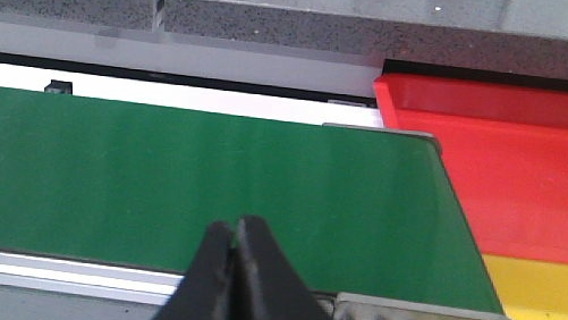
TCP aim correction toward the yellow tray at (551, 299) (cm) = 18.6 to the right; 14.8 down
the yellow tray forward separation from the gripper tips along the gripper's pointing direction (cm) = 16.9
